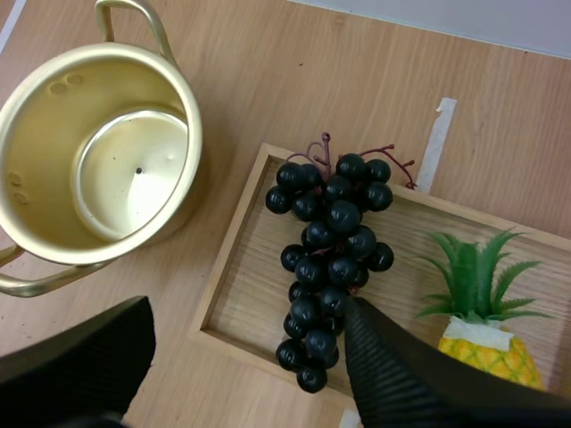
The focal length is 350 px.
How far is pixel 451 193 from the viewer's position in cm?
27.1

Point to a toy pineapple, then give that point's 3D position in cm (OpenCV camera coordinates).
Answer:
[486, 308], at (11.8, 5.4, 20.3)

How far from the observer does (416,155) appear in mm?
281

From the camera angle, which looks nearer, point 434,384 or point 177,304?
point 434,384

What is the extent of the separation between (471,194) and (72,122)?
1.104 ft

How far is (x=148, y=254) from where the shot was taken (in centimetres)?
29.8

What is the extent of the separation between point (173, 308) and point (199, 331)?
43 mm

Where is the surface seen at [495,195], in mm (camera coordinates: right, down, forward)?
(161, -17, 266)

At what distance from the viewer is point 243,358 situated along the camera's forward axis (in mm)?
248

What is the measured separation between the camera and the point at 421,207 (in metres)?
0.260

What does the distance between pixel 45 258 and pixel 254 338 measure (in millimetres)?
158

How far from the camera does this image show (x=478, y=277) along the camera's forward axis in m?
0.202

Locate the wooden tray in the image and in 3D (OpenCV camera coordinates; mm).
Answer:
(234, 295), at (-42, 62, 272)

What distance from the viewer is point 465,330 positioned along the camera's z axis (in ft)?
0.660

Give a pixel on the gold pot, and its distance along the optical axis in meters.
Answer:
(99, 160), 0.316 meters

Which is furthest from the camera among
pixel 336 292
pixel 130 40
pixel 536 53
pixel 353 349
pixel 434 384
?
pixel 130 40

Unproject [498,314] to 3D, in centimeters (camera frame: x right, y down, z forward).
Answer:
(12.4, 5.7, 20.2)

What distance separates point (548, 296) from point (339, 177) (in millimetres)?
171

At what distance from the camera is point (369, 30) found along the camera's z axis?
1.004 feet

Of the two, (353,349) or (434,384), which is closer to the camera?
(434,384)
